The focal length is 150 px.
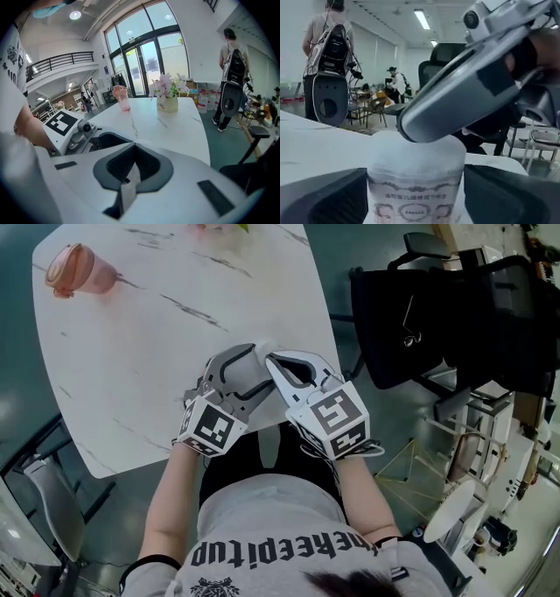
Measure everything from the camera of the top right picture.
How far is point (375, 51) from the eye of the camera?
14.174ft

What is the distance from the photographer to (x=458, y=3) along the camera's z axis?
2655 mm

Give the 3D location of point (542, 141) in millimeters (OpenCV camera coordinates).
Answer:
(1166, 302, 1224)

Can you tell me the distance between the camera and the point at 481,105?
0.086 m

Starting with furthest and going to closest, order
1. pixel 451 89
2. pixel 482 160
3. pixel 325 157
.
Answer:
pixel 482 160 → pixel 325 157 → pixel 451 89

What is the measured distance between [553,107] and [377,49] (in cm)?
486.7

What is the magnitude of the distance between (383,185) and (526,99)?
0.134 meters

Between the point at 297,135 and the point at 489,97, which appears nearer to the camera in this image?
the point at 489,97

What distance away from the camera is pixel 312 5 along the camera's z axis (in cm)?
189.7

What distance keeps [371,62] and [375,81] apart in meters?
0.619

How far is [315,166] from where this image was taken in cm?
18.4

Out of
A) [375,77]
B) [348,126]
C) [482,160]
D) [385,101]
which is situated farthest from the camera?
[375,77]

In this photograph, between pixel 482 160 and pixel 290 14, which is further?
pixel 290 14

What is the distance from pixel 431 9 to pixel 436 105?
3801mm

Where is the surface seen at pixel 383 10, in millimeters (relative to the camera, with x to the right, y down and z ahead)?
(-912, -2556, 3253)

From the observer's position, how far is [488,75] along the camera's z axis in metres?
0.081

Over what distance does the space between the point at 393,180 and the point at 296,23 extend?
115.60 inches

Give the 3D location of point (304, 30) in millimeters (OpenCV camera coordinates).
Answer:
(-1945, -1327, 1924)

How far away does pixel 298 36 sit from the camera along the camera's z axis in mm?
1855

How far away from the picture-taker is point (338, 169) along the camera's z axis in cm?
19.1

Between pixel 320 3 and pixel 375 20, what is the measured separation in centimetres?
188.1

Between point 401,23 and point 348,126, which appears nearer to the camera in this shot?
point 348,126

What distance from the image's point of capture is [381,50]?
14.974 feet
